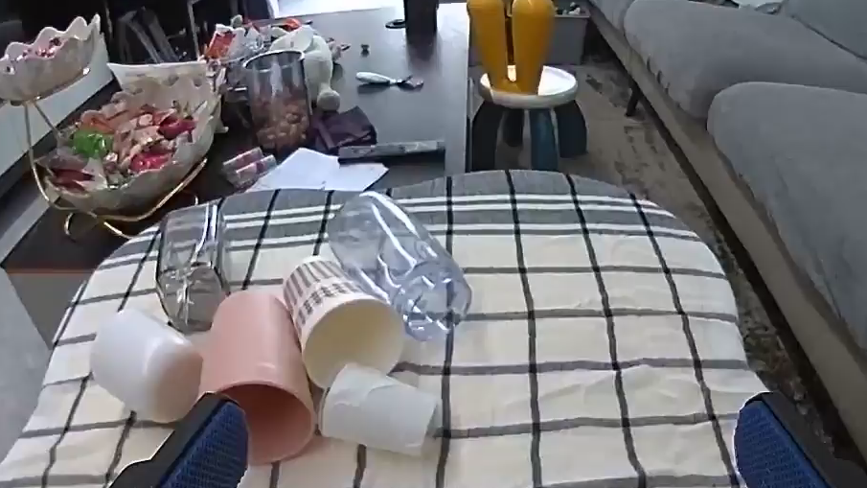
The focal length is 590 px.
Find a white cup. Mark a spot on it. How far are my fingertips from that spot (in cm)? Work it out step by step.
Where the fingertips would meet: pixel (495, 393), depth ≈ 12.9 cm
White cup: pixel (346, 325), depth ≈ 36.4 cm
Ahead = object depth − fingertip depth = 36.4 − 12.9 = 23.5 cm
Right of the fingertips ≈ -9.3 cm
Down from the fingertips ≈ 2.4 cm
Distance = √(ahead² + right² + down²) = √(23.5² + (-9.3)² + 2.4²) = 25.4 cm
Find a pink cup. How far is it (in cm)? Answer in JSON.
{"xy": [250, 347], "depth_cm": 33.0}
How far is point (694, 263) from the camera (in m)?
0.49
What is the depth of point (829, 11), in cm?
147.1
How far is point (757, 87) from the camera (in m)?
1.06
